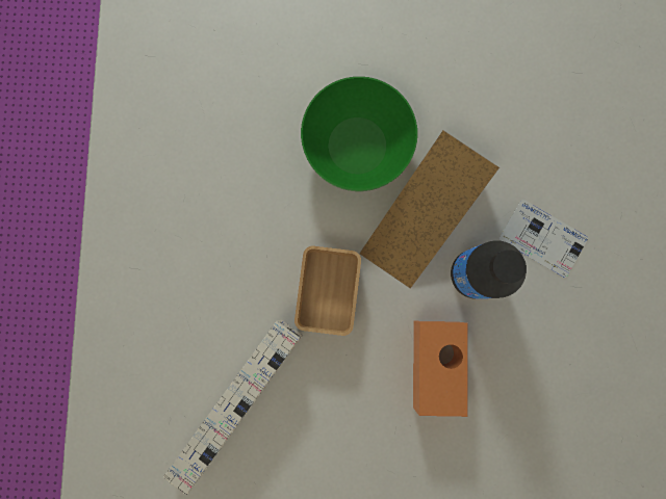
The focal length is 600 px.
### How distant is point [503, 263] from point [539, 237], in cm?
15.6 cm

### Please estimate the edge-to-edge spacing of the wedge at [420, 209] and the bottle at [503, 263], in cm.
2.3 cm

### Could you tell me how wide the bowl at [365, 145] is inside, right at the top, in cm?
11.9 cm

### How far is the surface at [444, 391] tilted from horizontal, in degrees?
0°

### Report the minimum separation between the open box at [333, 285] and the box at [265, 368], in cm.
0.5 cm

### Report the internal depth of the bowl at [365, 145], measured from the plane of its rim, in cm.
5.0 cm

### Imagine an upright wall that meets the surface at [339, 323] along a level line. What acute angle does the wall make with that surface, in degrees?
89°

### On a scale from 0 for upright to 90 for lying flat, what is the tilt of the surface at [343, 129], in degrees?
90°

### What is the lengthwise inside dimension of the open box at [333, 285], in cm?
8.3 cm

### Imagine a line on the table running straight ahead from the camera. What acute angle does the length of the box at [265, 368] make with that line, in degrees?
37°

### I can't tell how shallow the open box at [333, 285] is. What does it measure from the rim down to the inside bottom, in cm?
3.7 cm

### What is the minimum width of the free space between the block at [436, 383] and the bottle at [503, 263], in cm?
2.9 cm

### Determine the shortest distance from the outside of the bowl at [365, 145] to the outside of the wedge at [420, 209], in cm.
1.0 cm

